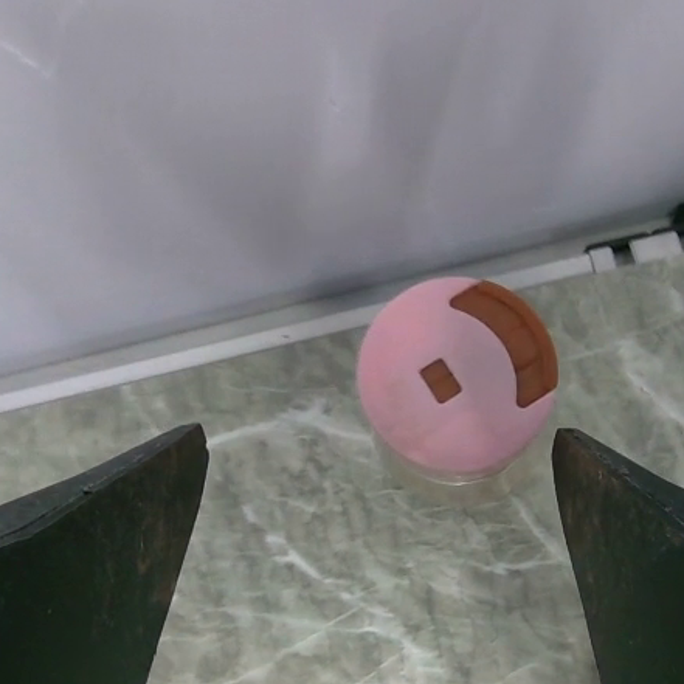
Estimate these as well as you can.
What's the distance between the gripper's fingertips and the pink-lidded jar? 2.6 cm
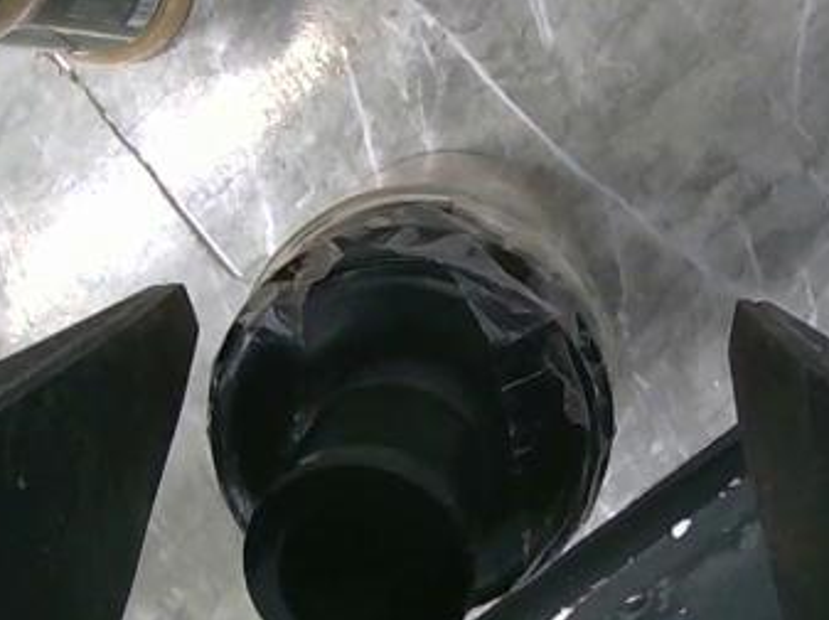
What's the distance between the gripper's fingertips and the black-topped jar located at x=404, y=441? 4.4 cm
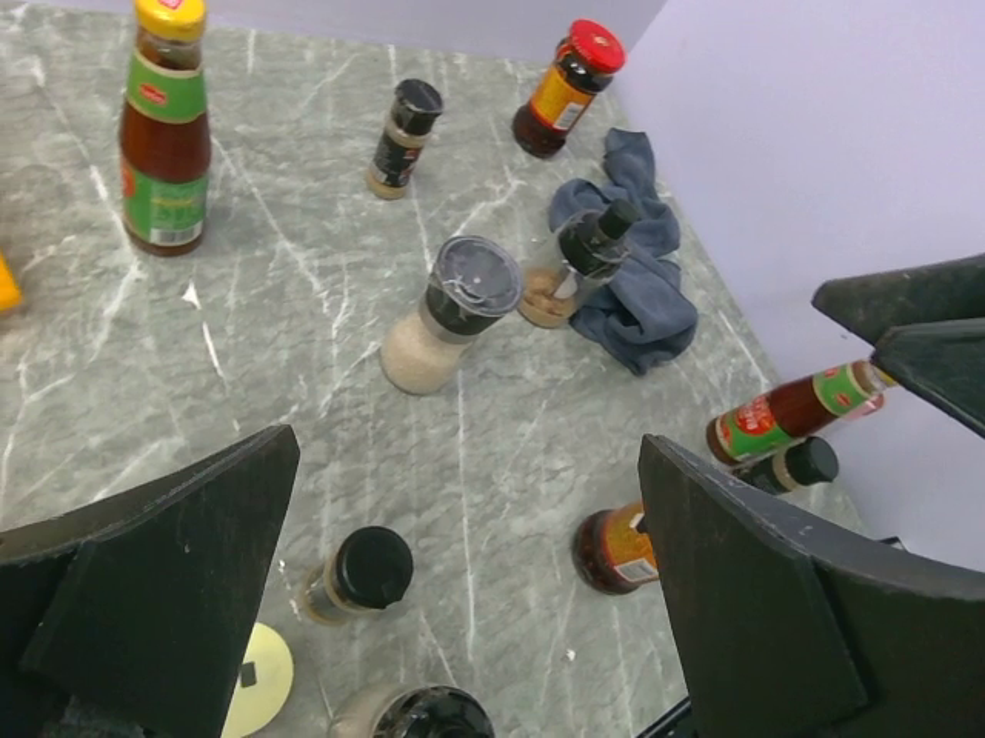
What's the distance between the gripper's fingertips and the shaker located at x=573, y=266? 37.9 cm
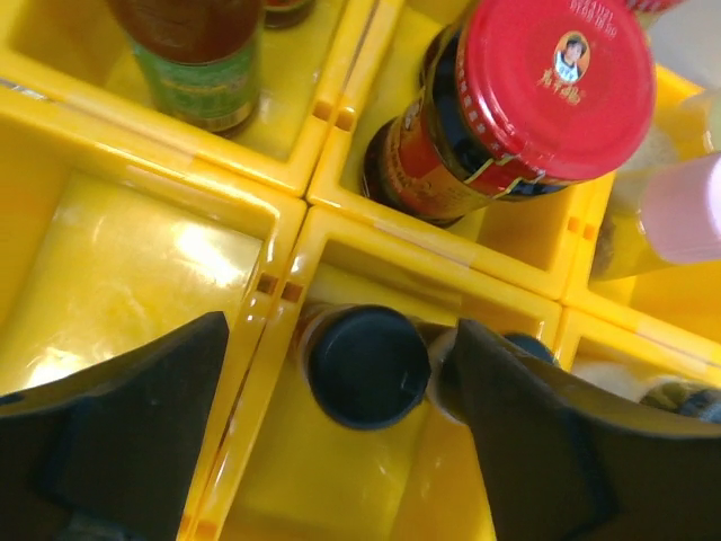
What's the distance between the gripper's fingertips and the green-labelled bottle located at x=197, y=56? 10.5 cm
